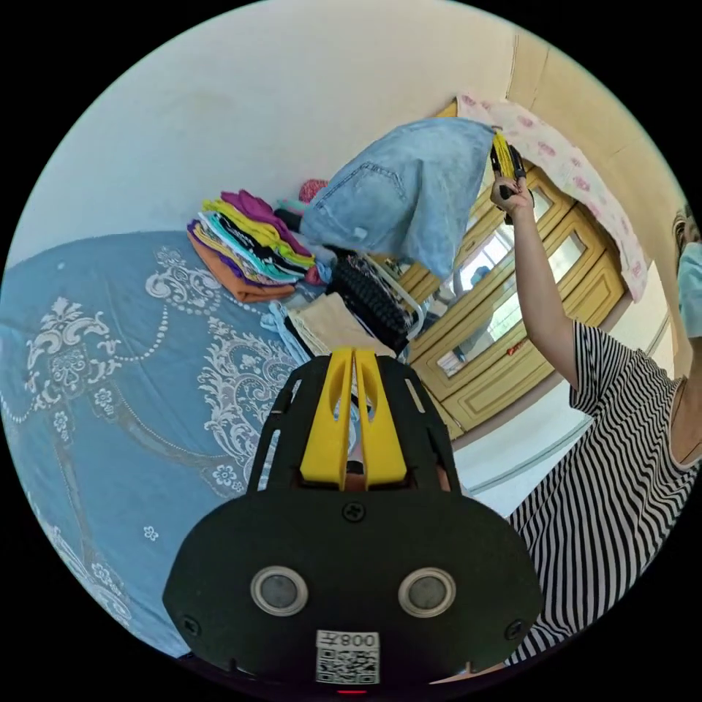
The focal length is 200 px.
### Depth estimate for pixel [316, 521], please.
4.5 centimetres.

